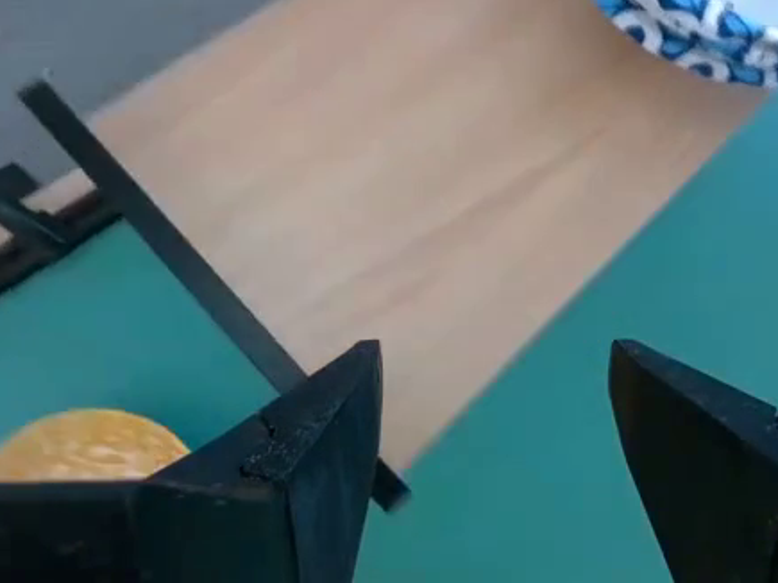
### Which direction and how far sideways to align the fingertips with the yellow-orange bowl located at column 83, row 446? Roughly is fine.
left: 21 cm

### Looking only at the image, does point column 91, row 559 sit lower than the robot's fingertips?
yes

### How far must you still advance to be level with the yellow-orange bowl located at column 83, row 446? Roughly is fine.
17 cm

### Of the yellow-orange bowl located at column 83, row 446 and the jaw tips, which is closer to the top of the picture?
the jaw tips

